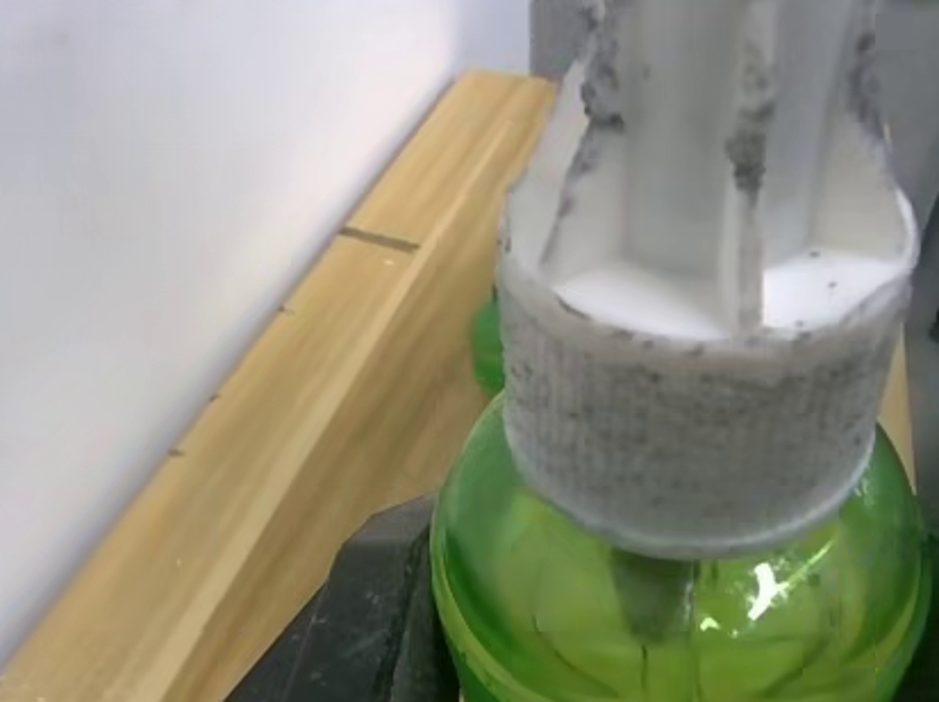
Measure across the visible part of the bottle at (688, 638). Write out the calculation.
Actual span ≈ 3.8 cm
Edges: (438, 612), (911, 662)
Span in pixels = √((911 - 438)² + (662 - 612)²) = 476 px
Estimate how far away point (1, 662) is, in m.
0.30
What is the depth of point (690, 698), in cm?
6.4
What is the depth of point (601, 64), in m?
0.05
